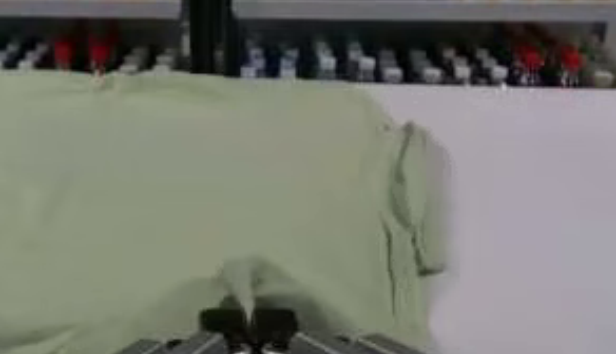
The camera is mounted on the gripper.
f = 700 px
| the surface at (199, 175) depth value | 51.8 cm |
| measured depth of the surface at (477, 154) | 58.9 cm |
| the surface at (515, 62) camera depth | 149.9 cm |
